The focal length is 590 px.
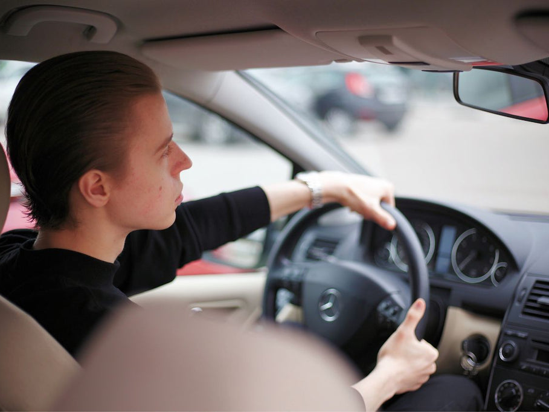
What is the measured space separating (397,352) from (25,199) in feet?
3.62

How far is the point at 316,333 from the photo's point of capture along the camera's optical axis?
2.22 meters

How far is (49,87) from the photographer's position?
132 centimetres

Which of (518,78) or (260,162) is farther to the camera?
(260,162)

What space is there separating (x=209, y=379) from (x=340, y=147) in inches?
83.1

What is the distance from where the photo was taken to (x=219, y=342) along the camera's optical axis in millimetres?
637

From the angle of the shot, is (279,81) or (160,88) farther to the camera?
(279,81)

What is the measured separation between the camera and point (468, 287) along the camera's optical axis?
2.13m

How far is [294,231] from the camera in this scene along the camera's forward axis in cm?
241

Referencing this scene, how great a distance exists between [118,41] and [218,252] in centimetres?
174

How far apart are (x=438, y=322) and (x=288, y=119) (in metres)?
1.02

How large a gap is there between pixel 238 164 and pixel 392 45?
6.84 metres

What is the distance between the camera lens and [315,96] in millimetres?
9410

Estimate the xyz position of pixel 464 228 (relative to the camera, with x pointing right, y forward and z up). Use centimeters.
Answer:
(72, 224, -9)

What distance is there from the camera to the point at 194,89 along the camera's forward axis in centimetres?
217

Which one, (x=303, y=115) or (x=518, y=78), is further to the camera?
(x=303, y=115)

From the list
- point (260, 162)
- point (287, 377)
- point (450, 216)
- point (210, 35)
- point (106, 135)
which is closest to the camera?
point (287, 377)

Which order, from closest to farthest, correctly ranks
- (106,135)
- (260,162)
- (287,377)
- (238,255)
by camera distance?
(287,377) < (106,135) < (238,255) < (260,162)

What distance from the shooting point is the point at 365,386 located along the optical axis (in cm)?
156

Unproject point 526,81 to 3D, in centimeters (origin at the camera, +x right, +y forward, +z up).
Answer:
(69, 161, 34)

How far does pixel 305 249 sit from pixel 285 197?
0.52 m

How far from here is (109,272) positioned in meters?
1.35

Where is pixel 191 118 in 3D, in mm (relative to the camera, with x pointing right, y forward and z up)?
(-1016, 7143, 1071)
